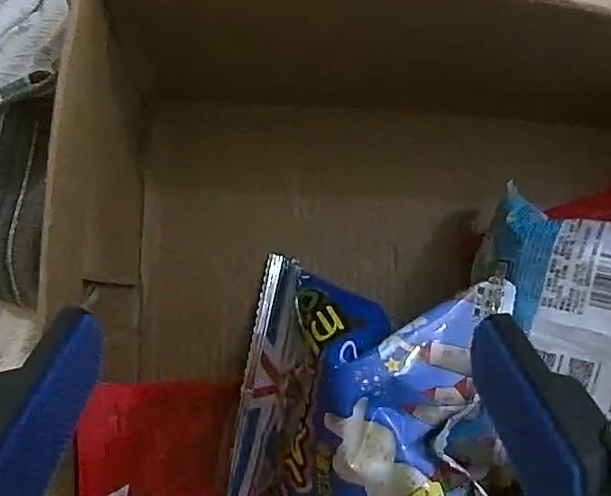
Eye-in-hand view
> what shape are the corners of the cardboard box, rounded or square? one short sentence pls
The box has square corners.
> How far is the red packet at 138,458 from where the picture was taken? (Unit: inches)
around 6.0 inches
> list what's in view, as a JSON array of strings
["cardboard box", "blue packets", "red packaging", "white and blue packet with barcode", "gripper fingers", "fabric outside the box"]
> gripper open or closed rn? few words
open, fingers apart
> Estimate the distance that separates the blue snack bag at 398,422 and the red packet at 138,458. (Unit: inches)
around 3.1 inches
> quick check: pixel 387,352 or pixel 482,214 closer to cam?
pixel 387,352
